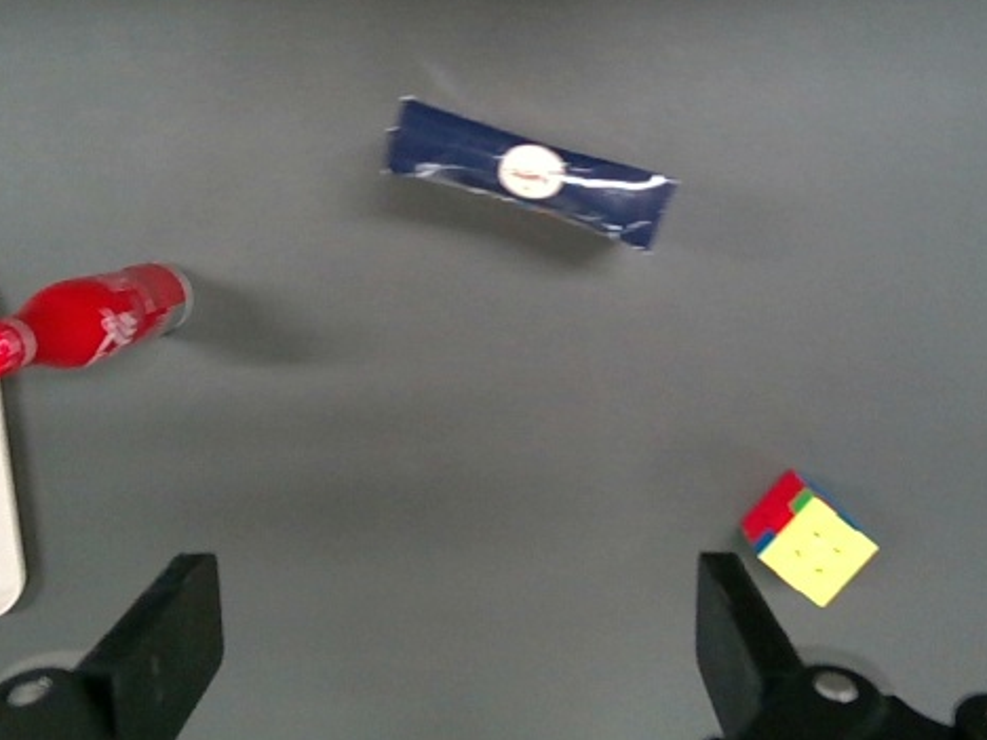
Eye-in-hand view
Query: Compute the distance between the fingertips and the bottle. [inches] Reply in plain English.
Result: The distance separating the bottle from the fingertips is 15.1 inches.
